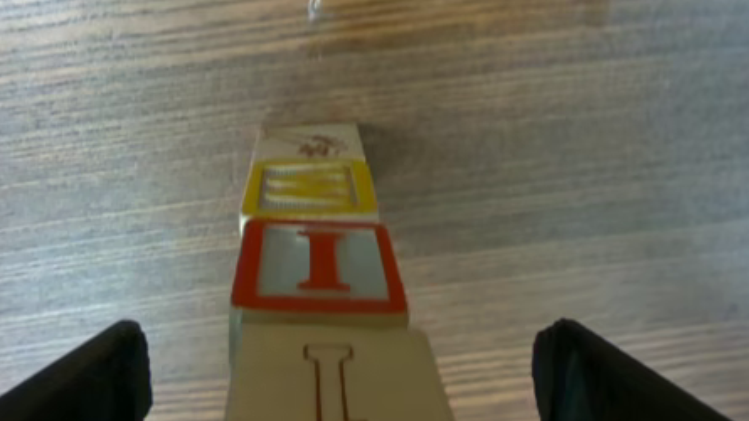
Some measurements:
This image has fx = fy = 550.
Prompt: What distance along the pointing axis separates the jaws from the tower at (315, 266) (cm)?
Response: About 0.8 centimetres.

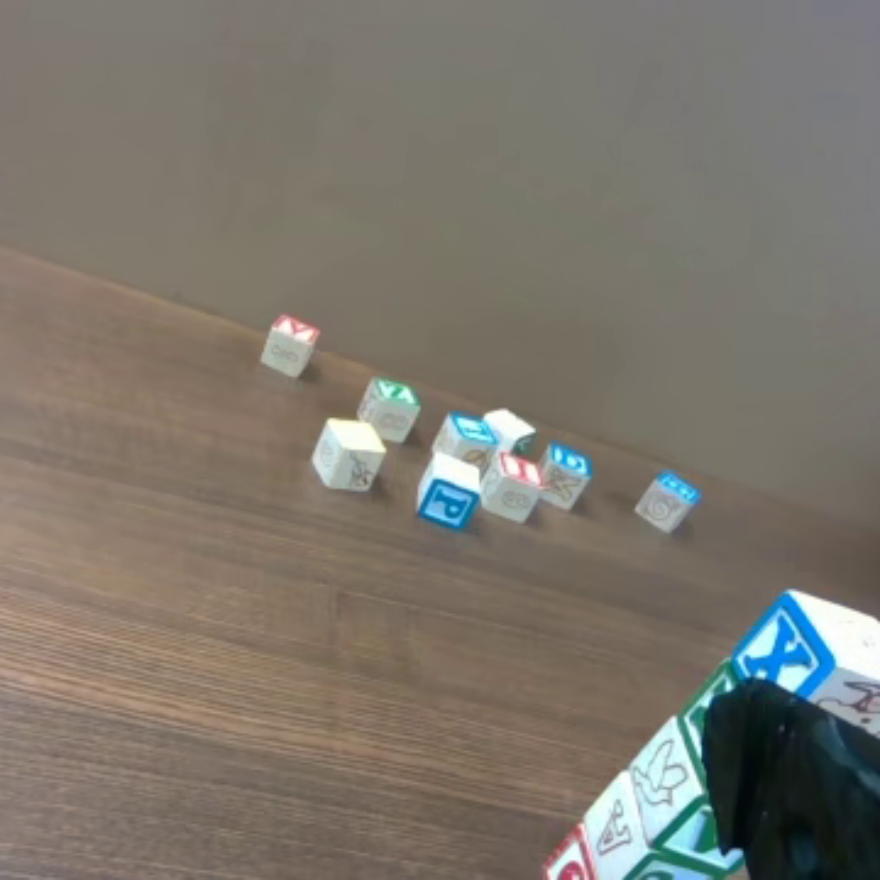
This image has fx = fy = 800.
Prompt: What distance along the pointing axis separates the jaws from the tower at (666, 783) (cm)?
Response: About 10.7 centimetres.

